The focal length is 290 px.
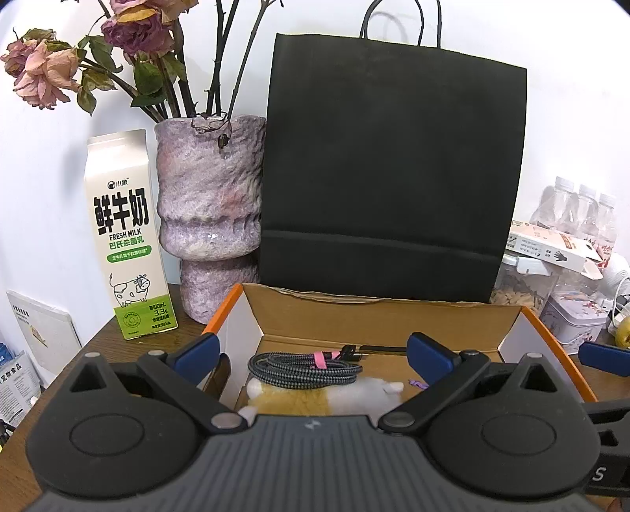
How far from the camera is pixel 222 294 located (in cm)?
32.2

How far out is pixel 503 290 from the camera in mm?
292

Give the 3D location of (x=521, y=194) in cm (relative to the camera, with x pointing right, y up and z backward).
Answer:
(30.2, 9.9, -34.1)

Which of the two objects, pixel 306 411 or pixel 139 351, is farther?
pixel 139 351

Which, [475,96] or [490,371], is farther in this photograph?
[475,96]

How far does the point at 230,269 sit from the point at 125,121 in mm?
309

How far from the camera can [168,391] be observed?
6.8 cm

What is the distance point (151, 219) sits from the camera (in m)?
0.267

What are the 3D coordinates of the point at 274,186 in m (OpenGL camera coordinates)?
(-0.037, 0.072, -0.268)

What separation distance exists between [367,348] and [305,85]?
273mm

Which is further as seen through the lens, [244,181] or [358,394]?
[244,181]

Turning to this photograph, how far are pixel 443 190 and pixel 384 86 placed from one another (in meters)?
0.110

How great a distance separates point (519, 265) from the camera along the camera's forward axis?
0.261 m

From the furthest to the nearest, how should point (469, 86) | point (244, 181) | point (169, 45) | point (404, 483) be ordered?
1. point (244, 181)
2. point (469, 86)
3. point (169, 45)
4. point (404, 483)

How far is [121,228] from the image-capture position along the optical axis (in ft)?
0.818

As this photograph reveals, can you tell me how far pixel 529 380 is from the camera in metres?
0.074

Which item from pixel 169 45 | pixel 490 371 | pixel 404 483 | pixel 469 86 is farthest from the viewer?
pixel 469 86

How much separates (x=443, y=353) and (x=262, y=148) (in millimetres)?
245

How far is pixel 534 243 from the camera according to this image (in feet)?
0.842

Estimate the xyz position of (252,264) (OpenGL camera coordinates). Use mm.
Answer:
(-68, -2, -320)

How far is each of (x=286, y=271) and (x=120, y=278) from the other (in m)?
0.181

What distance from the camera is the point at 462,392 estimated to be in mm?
70
